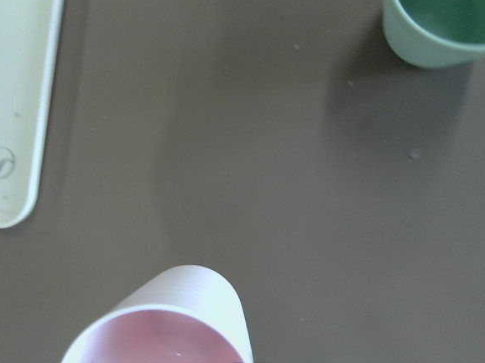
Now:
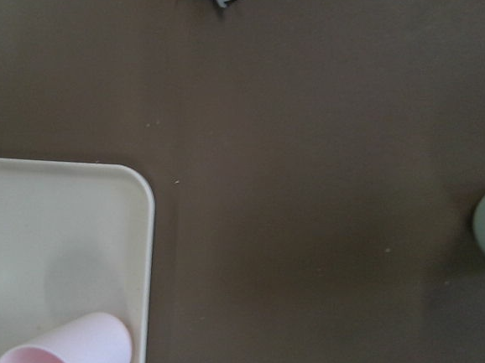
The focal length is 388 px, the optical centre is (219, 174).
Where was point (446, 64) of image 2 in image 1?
out of view
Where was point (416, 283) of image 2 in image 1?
[319, 84]
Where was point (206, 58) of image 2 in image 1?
out of view
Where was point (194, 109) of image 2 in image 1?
out of view
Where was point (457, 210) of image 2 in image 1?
[372, 7]
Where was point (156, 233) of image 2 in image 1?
[67, 25]
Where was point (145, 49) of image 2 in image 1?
out of view
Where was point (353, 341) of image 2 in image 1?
[249, 143]
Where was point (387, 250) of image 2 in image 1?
[296, 48]
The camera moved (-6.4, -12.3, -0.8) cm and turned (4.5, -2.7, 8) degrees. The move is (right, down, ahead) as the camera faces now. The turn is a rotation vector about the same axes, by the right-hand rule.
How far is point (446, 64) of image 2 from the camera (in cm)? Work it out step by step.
Same point in image 1: out of view, so can't triangulate
Estimated depth: about 25.5 cm
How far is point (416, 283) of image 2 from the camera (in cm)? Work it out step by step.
Same point in image 1: (319, 84)
Lens distortion: small
Without the rotation = (319, 84) rotated by (-4.5, 2.7, -8) degrees = (325, 100)
Shift in y = 100 - 283 = -183 px
Pixels from centre = 100 - 174 = -74 px
Depth = (focal length * move down - pixels from centre * move ahead) / shift = (388 * (-12.3) - (-74) * (-0.8)) / (-183) = (-4772.4 - 59.2) / (-183) = -4831.6 / (-183) = 26.4 cm
